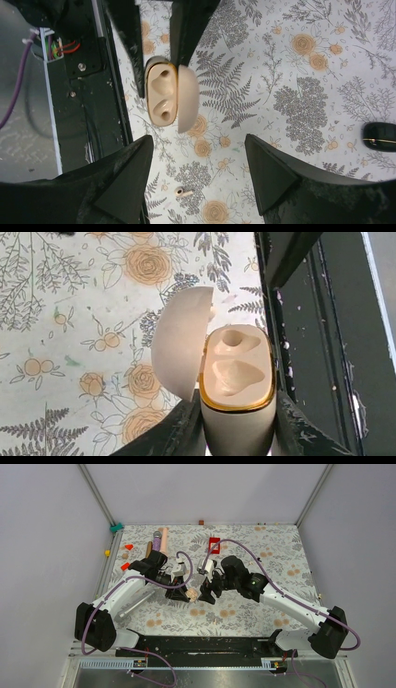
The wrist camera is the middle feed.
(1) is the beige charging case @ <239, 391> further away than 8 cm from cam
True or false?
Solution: true
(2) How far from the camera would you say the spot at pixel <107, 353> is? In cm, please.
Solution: 32.5
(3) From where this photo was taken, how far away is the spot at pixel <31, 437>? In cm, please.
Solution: 29.3
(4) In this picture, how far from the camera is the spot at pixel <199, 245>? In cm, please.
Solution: 38.0
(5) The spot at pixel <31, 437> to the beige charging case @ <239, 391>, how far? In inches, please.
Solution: 9.0
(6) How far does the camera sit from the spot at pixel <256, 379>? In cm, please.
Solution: 11.7
